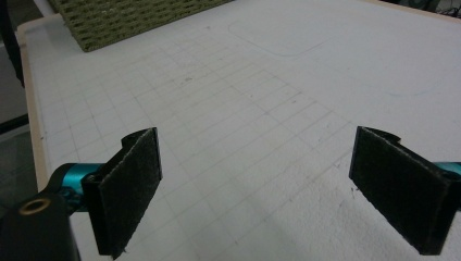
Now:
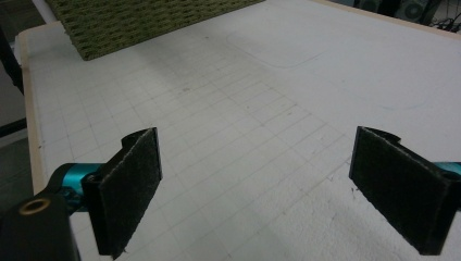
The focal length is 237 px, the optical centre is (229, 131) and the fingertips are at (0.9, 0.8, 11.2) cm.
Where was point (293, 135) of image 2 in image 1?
[298, 123]
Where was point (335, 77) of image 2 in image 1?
[340, 65]
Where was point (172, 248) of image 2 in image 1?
[178, 236]
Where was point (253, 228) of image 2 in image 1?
[260, 216]
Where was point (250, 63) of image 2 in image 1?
[253, 52]
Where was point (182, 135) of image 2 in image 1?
[185, 124]
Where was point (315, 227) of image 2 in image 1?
[323, 214]
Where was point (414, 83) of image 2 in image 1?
[421, 69]
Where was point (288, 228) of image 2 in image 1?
[295, 215]
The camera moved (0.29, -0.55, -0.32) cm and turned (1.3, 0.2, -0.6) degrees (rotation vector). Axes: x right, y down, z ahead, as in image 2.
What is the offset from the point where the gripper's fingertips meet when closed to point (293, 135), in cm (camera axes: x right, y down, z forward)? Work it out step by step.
Same point in image 1: (298, 123)
Lens distortion: small
Without the rotation = (298, 123) rotated by (-1.3, -0.2, 0.6) degrees = (297, 129)
Parallax in y = 129 − 135 = -6 px, too small to triangulate
Depth by eye ≈ 22.0 cm
Right of the camera = (x − centre x) × depth / focal length = (293 − 229) × 22.0 / 237 = 5.9 cm
Down from the camera = (y − centre y) × depth / focal length = (135 − 131) × 22.0 / 237 = 0.4 cm
Offset = (right, down, depth) − fingertips = (5.9, 0.4, 22.0) − (0.9, 0.8, 11.2) = (5.0, -0.4, 10.8) cm
Between the fingers? no
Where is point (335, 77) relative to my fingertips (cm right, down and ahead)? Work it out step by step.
Same point in image 1: (340, 65)
Lens distortion: small
Without the rotation = (340, 65) rotated by (-1.3, -0.2, 0.6) degrees = (339, 72)
Parallax in y = 72 − 77 = -5 px, too small to triangulate
Depth by eye ≈ 27.9 cm
Right of the camera = (x − centre x) × depth / focal length = (335 − 229) × 27.9 / 237 = 12.5 cm
Down from the camera = (y − centre y) × depth / focal length = (77 − 131) × 27.9 / 237 = -6.4 cm
Offset = (right, down, depth) − fingertips = (12.5, -6.4, 27.9) − (0.9, 0.8, 11.2) = (11.6, -7.2, 16.7) cm
Between the fingers? no
